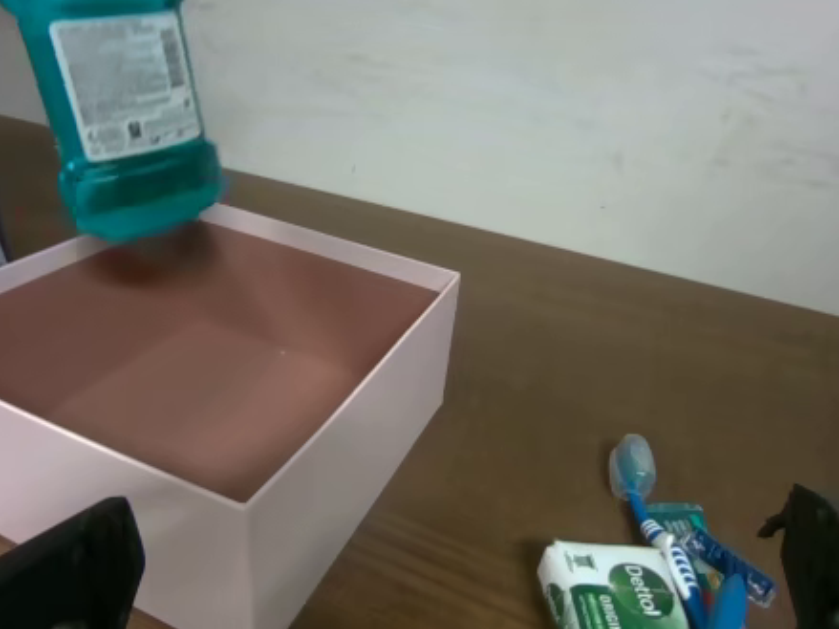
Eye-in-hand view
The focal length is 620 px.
To centre the blue toothbrush near (631, 465), which direction would be counterproductive to pan, left or right?
A: left
B: right
A
Seen from in front of a backlit sign showing this photo, does the blue toothbrush near (631, 465) appear to the right or left of the teal mouthwash bottle near (92, 8)?
A: left
B: right
B
Pushed sideways the short way to the frame's border, which border does the teal mouthwash bottle near (92, 8) hit, right or left?
A: left
B: right
A
If the photo were flipped upside down, which of the blue toothbrush near (631, 465) or the teal mouthwash bottle near (92, 8) would end up nearer the bottom edge?
A: the teal mouthwash bottle
B: the blue toothbrush
A
